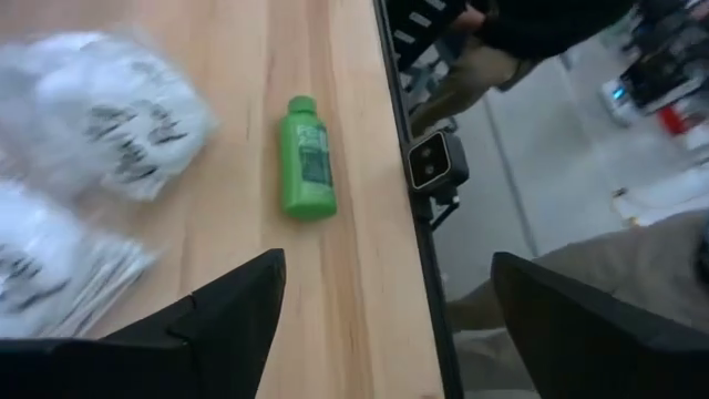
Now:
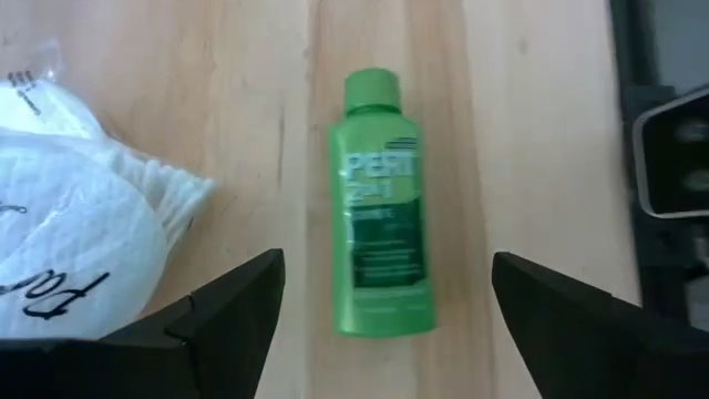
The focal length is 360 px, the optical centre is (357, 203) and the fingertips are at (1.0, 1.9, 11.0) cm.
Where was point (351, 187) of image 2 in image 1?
[301, 138]
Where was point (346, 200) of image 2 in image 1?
[298, 143]
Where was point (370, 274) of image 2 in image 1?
[311, 176]
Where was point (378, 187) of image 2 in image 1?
[313, 141]
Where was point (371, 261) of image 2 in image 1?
[311, 170]
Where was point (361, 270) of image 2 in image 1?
[305, 174]
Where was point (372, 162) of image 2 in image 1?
[310, 130]
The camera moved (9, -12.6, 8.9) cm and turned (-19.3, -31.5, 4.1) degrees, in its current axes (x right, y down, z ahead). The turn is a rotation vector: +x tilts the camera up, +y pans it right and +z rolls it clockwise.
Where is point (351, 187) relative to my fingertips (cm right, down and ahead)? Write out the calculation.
Match in image 1: (301, 138)
Lens distortion: small
With the camera's turn undone = (301, 138) rotated by (19.3, 31.5, -4.1) degrees = (505, -17)
Disparity in y = -17 - 187 = -204 px
Pixels from centre = -17 - 203 = -220 px
Depth = (focal length * move down - pixels from centre * move ahead) / disparity = (360 * (-12.6) - (-220) * 8.9) / (-204) = (-4536 - (-1958)) / (-204) = -2578 / (-204) = 12.6 cm
Right of the camera = (x - centre x) * depth / focal length = (351 - 357) * 12.6 / 360 = -0.2 cm
Down from the camera = (y - centre y) * depth / focal length = (187 - 203) * 12.6 / 360 = -0.6 cm
Offset = (right, down, depth) - fingertips = (-0.2, -0.6, 12.6) - (1.0, 1.9, 11.0) = (-1.2, -2.5, 1.6) cm
Between the fingers? no
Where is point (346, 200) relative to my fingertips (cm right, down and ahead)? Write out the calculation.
Match in image 1: (298, 143)
Lens distortion: small
With the camera's turn undone = (298, 143) rotated by (19.3, 31.5, -4.1) degrees = (501, -10)
Disparity in y = -10 - 200 = -210 px
Pixels from centre = -10 - 203 = -213 px
Depth = (focal length * move down - pixels from centre * move ahead) / disparity = (360 * (-12.6) - (-213) * 8.9) / (-210) = (-4536 - (-1895.7)) / (-210) = -2640.3 / (-210) = 12.6 cm
Right of the camera = (x - centre x) * depth / focal length = (346 - 357) * 12.6 / 360 = -0.4 cm
Down from the camera = (y - centre y) * depth / focal length = (200 - 203) * 12.6 / 360 = -0.1 cm
Offset = (right, down, depth) - fingertips = (-0.4, -0.1, 12.6) - (1.0, 1.9, 11.0) = (-1.4, -2.0, 1.6) cm
Between the fingers? no
